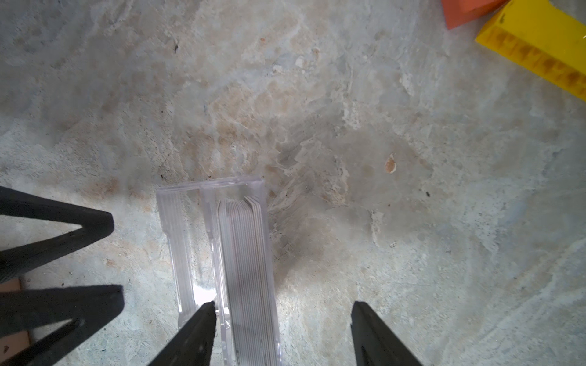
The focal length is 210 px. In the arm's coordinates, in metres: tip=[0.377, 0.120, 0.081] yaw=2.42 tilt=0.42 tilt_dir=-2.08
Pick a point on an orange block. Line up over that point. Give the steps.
Orange block: at (462, 13)
Going straight down, the gripper lands at: (293, 257)
Error right in the picture ~ 0.102 m
Error up in the picture ~ 0.151 m
Picture right, in the arm's axes = (cos(yaw), sin(yaw)) = (cos(2.42), sin(2.42)) = (-0.751, 0.661)
Picture up, in the arm's axes = (-sin(yaw), cos(yaw)) = (-0.661, -0.751)
Move = error right * picture right + error up * picture up = 0.102 * (-0.751, 0.661) + 0.151 * (-0.661, -0.751) = (-0.176, -0.046) m
New position = tip + move = (0.377, 0.120) + (-0.176, -0.046) = (0.201, 0.074) m
Distance to move = sqrt((-0.176)**2 + (-0.046)**2) = 0.182 m
Lined up to begin with (within 0.02 m)? 0.182 >= 0.02, so no
